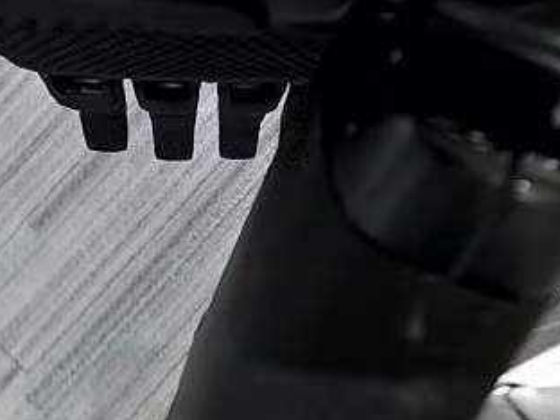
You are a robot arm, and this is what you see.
Of point x=101, y=302 and point x=255, y=368, which sits deeper in the scene? point x=101, y=302
Based on this photo, what's the distance between point x=228, y=419 and point x=191, y=385? Roughly is fine. 1 centimeter
what depth is point x=187, y=47 at
Roughly is fine. 7 centimeters
Tell me the distance from the viewpoint to point x=157, y=58. Roughly is fine. 8 centimeters
What depth does the camera see point x=191, y=385 at? Roughly is fine. 8 centimeters
